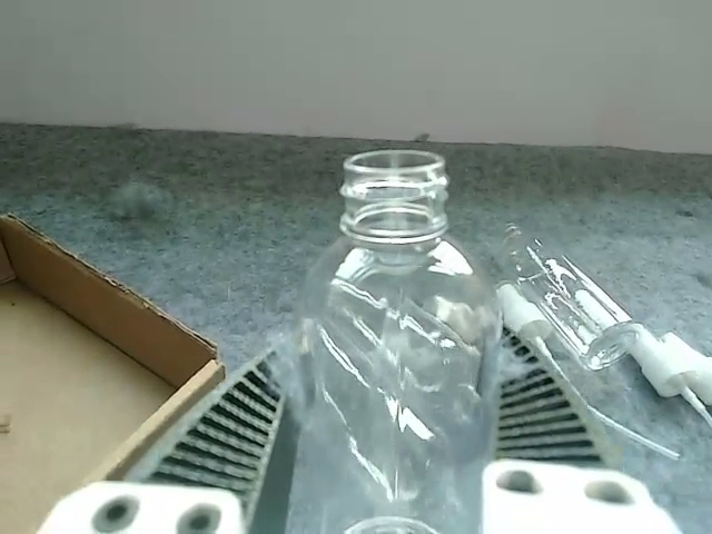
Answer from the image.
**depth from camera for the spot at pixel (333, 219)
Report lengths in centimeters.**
37.2

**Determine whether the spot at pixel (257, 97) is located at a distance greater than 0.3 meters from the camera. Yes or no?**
Yes.

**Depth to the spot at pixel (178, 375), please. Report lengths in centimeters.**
23.3

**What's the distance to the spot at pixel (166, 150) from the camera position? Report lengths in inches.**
16.0

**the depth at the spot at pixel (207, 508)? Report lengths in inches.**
2.9

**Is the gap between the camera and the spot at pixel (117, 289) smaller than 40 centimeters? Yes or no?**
Yes.

